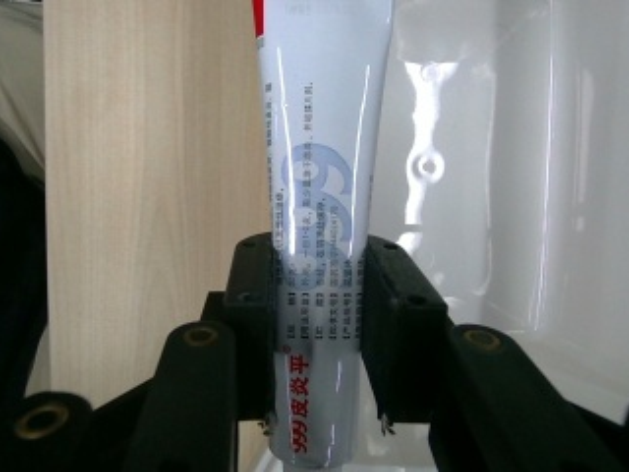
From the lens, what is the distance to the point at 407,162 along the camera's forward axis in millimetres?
270

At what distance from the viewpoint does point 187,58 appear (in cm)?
24.9

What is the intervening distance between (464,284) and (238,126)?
17.2 cm

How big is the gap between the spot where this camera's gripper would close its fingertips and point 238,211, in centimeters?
15.5

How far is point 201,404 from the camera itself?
0.056 meters

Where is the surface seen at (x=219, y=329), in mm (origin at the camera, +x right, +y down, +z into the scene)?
(-17, 16, 72)

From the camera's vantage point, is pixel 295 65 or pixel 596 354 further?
pixel 596 354

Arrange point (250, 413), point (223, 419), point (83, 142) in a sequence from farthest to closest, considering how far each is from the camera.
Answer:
1. point (83, 142)
2. point (250, 413)
3. point (223, 419)

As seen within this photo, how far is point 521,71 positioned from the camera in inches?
10.85

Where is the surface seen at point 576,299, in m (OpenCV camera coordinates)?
(0.167, 0.041, 0.291)

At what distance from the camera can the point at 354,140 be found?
9.2 centimetres

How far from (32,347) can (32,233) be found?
0.305ft

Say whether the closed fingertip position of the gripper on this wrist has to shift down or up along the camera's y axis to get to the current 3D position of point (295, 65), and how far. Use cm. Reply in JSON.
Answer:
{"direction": "up", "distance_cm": 4.4}

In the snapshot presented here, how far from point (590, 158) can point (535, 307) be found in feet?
0.328

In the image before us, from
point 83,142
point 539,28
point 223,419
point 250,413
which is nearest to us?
point 223,419

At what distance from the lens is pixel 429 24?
0.873ft

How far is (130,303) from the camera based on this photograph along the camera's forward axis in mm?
254

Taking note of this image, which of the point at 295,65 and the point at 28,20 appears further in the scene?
the point at 28,20

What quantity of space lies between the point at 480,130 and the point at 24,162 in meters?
0.323

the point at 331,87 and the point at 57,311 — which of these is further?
the point at 57,311

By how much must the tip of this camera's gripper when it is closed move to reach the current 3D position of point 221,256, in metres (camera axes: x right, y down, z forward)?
(-0.055, 0.004, 0.147)

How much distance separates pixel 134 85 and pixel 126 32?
31 millimetres

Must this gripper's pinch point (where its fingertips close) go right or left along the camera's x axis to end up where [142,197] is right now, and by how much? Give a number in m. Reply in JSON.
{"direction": "left", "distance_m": 0.102}

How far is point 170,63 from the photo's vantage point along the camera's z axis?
0.248 meters

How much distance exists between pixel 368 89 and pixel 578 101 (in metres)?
0.250

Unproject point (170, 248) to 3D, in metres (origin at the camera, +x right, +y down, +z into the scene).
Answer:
(-0.089, 0.008, 0.255)

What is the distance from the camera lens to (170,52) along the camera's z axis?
0.248 metres
